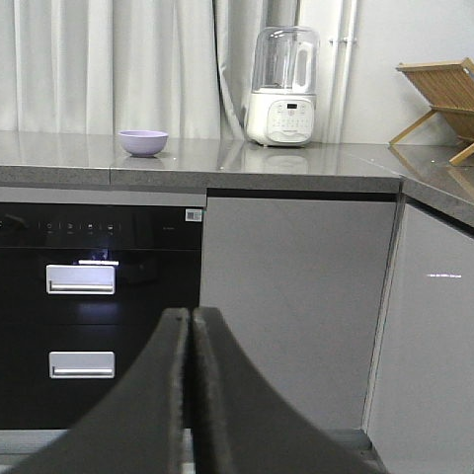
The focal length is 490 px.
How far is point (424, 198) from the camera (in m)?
1.069
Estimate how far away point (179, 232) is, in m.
1.188
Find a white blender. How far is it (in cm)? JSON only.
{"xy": [279, 118], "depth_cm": 152.8}
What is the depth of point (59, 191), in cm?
113.8
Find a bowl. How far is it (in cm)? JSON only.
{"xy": [137, 142], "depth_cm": 124.8}
